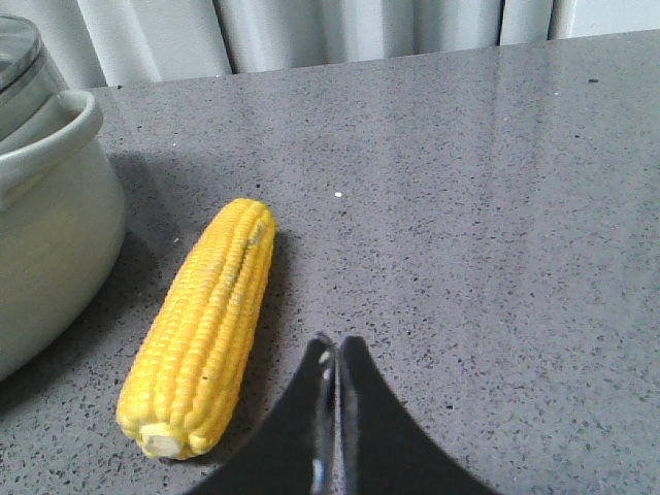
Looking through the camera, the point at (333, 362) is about 9.9 centimetres away.
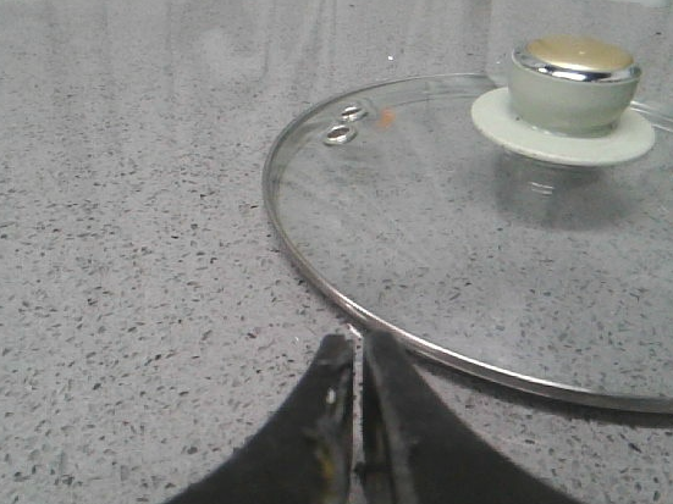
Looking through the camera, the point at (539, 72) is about 21.5 centimetres away.
